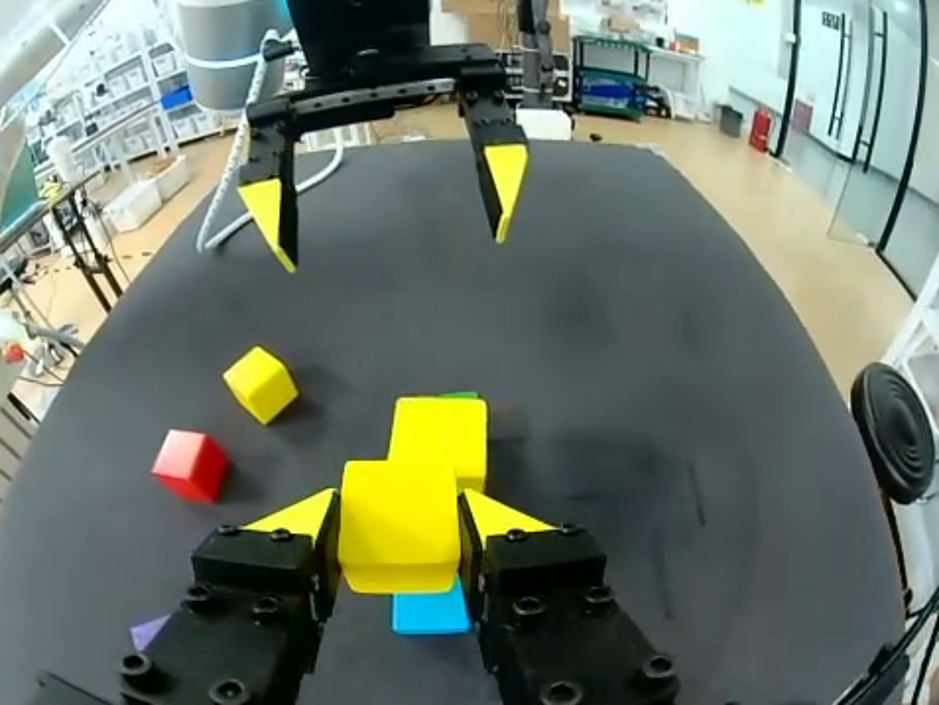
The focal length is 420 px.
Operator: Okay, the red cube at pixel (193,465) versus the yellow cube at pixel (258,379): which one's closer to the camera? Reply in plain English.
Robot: Between the red cube at pixel (193,465) and the yellow cube at pixel (258,379), the lens is nearest to the red cube.
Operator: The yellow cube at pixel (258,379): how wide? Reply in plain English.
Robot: To grasp the yellow cube at pixel (258,379), the gripper must open about 1.6 in.
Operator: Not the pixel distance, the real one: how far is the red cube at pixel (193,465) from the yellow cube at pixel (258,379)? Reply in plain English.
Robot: The segment joining the red cube at pixel (193,465) and the yellow cube at pixel (258,379) has a length of 2.5 in.
